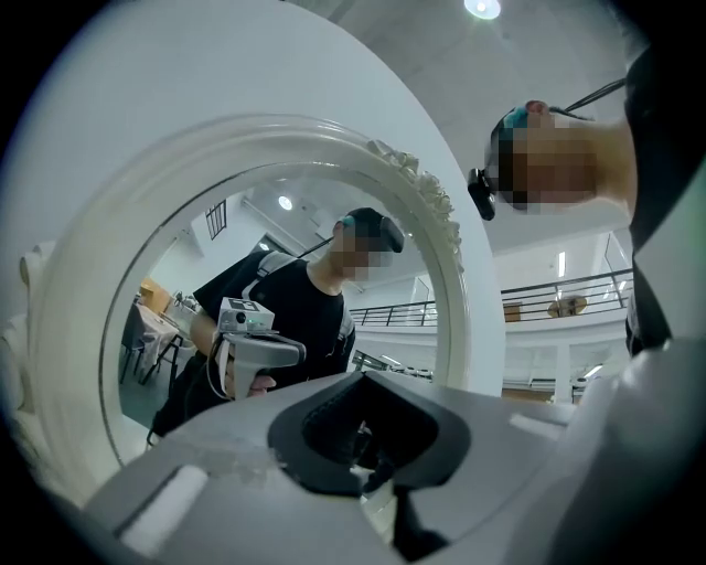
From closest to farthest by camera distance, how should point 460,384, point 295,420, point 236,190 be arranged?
point 295,420 → point 236,190 → point 460,384

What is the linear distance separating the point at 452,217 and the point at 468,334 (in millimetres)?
243

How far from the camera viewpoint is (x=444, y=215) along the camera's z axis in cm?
28.8

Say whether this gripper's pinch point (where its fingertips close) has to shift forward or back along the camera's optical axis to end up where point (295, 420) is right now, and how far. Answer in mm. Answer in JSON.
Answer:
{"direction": "back", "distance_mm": 58}

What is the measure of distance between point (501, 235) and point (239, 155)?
13.950 feet

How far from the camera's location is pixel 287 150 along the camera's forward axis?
130 mm

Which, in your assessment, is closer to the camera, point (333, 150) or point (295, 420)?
point (295, 420)

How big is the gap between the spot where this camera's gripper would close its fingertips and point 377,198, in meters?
0.269

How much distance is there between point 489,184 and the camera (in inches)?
9.46

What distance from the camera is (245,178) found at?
12.5cm

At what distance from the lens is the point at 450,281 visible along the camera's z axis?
0.322 metres

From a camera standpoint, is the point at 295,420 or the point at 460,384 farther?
the point at 460,384

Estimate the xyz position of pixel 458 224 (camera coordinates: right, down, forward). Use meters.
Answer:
(0.209, -0.125, 0.302)

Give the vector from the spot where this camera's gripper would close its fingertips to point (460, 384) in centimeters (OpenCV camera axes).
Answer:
(19.2, 13.9, 15.4)

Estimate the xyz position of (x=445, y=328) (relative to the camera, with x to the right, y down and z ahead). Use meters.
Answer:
(0.186, 0.092, 0.324)

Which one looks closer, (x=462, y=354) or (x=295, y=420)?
(x=295, y=420)

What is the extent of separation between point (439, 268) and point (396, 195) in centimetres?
17.4

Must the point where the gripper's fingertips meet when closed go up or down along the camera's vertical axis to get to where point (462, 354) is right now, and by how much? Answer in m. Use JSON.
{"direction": "down", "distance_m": 0.086}

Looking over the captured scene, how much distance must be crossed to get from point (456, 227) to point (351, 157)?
24.6cm

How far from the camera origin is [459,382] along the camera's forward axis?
0.875 feet

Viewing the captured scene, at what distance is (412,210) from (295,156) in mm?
220

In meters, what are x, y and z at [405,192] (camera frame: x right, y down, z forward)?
(0.082, -0.158, 0.257)

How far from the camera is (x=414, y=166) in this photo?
0.236 metres

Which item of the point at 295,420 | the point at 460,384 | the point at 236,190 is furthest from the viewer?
the point at 460,384

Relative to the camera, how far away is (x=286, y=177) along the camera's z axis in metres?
0.164

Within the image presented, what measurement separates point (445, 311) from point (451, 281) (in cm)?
6.5

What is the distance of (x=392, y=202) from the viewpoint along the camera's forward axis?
0.920ft
